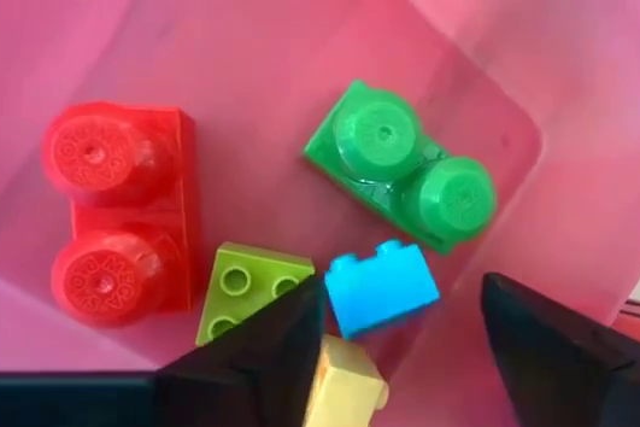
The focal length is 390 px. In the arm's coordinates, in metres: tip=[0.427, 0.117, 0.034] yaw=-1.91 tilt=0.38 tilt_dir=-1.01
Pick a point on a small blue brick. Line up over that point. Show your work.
Small blue brick: at (382, 287)
Where the gripper would land: (390, 277)
Error right in the image ≈ -0.002 m
Error up in the image ≈ -0.003 m
Image right, in the arm's axes = (cos(yaw), sin(yaw)) = (cos(-1.91), sin(-1.91)) = (-0.333, -0.943)
Image up, in the arm's axes = (-sin(yaw), cos(yaw)) = (0.943, -0.333)
Move = error right · image right + error up · image up = -0.002 · (-0.333, -0.943) + (-0.003) · (0.943, -0.333) = (-0.002, 0.003) m
New position = tip + move = (0.427, 0.117) + (-0.002, 0.003) = (0.425, 0.120) m
Distance to move = √((-0.002)² + 0.003²) = 0.004 m
Lined up before moving (within 0.02 m)? 0.004 < 0.02, so yes
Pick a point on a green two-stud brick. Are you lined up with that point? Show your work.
Green two-stud brick: at (403, 169)
Where the gripper would land: (390, 277)
Error right in the image ≈ 0.002 m
Error up in the image ≈ 0.034 m
Image right, in the arm's axes = (cos(yaw), sin(yaw)) = (cos(-1.91), sin(-1.91)) = (-0.333, -0.943)
Image up, in the arm's axes = (-sin(yaw), cos(yaw)) = (0.943, -0.333)
Move = error right · image right + error up · image up = 0.002 · (-0.333, -0.943) + 0.034 · (0.943, -0.333) = (0.031, -0.013) m
New position = tip + move = (0.427, 0.117) + (0.031, -0.013) = (0.458, 0.104) m
Distance to move = √(0.031² + (-0.013)²) = 0.034 m
Lined up (within 0.02 m)? 0.034 ≥ 0.02, so no
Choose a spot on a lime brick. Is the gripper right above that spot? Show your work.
Lime brick: at (253, 290)
Where the gripper would land: (390, 277)
Error right in the image ≈ -0.042 m
Error up in the image ≈ -0.003 m
Image right, in the arm's axes = (cos(yaw), sin(yaw)) = (cos(-1.91), sin(-1.91)) = (-0.333, -0.943)
Image up, in the arm's axes = (-sin(yaw), cos(yaw)) = (0.943, -0.333)
Move = error right · image right + error up · image up = -0.042 · (-0.333, -0.943) + (-0.003) · (0.943, -0.333) = (0.011, 0.041) m
New position = tip + move = (0.427, 0.117) + (0.011, 0.041) = (0.438, 0.158) m
Distance to move = √(0.011² + 0.041²) = 0.042 m
Lined up (within 0.02 m)? 0.042 ≥ 0.02, so no
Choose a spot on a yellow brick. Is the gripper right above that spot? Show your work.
Yellow brick: at (342, 386)
Where the gripper would land: (390, 277)
Error right in the image ≈ -0.016 m
Error up in the image ≈ -0.033 m
Image right, in the arm's axes = (cos(yaw), sin(yaw)) = (cos(-1.91), sin(-1.91)) = (-0.333, -0.943)
Image up, in the arm's axes = (-sin(yaw), cos(yaw)) = (0.943, -0.333)
Move = error right · image right + error up · image up = -0.016 · (-0.333, -0.943) + (-0.033) · (0.943, -0.333) = (-0.026, 0.026) m
New position = tip + move = (0.427, 0.117) + (-0.026, 0.026) = (0.401, 0.143) m
Distance to move = √((-0.026)² + 0.026²) = 0.037 m
Lined up (within 0.02 m)? 0.037 ≥ 0.02, so no
